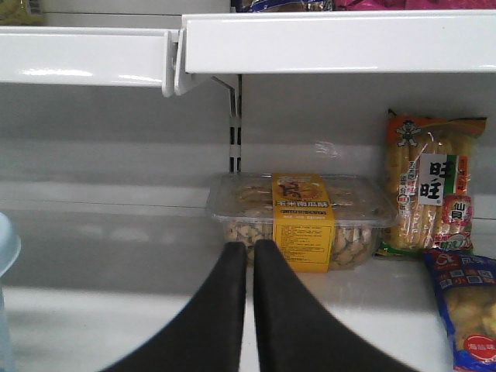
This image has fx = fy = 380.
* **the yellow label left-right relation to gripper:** right
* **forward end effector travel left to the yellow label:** 0.301 meters
